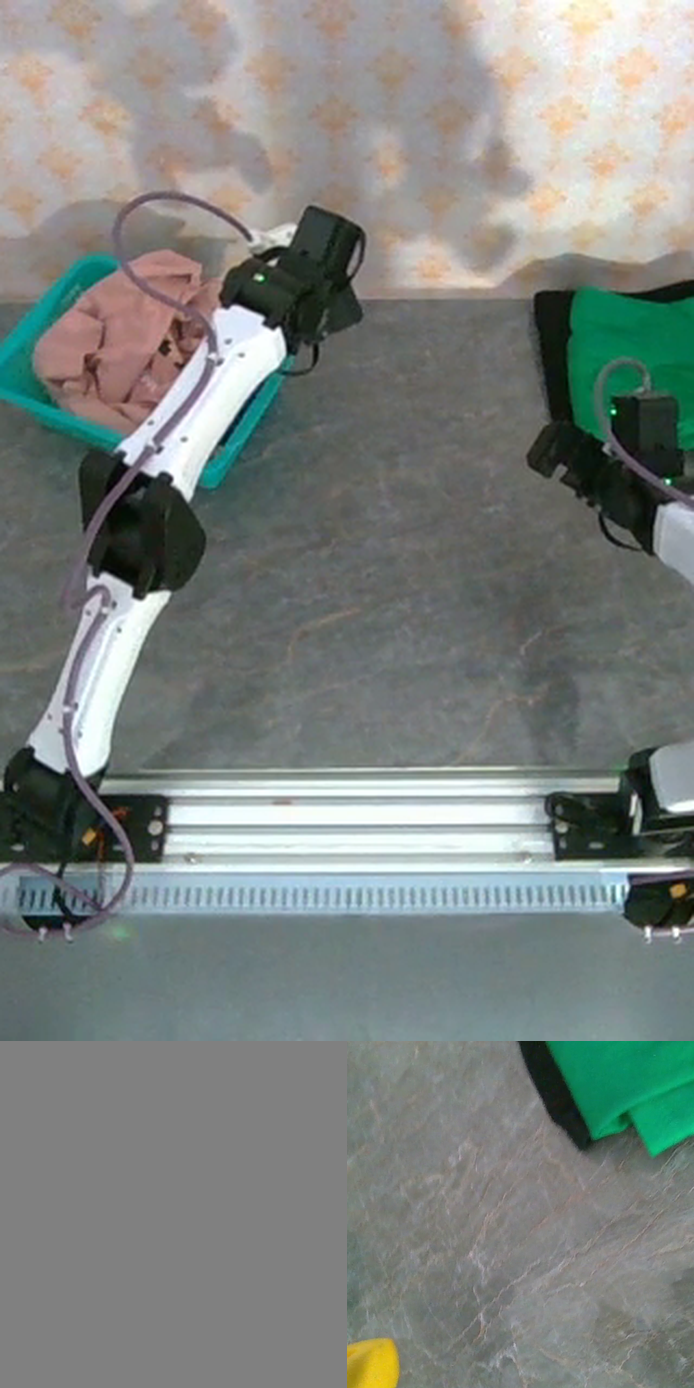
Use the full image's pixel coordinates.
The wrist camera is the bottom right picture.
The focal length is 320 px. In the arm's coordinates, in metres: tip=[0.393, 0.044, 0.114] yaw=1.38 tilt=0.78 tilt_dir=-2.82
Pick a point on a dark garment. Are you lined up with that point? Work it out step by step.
Dark garment: pixel (556, 1098)
Spot straight below the gripper: (629, 1327)
Gap right in the picture ≈ -0.034 m
Gap up in the picture ≈ 0.140 m
Picture right, in the arm's axes = (cos(yaw), sin(yaw)) = (cos(1.38), sin(1.38)) = (0.190, 0.982)
Picture up, in the arm's axes = (-sin(yaw), cos(yaw)) = (-0.982, 0.190)
Move = gap right * picture right + gap up * picture up = -0.034 * (0.190, 0.982) + 0.140 * (-0.982, 0.190) = (-0.144, -0.007) m
Target = tip + move = (0.393, 0.044) + (-0.144, -0.007) = (0.249, 0.037) m
Length of the move = sqrt((-0.144)^2 + (-0.007)^2) = 0.144 m
Lined up (within 0.02 m)? 0.144 >= 0.02, so no
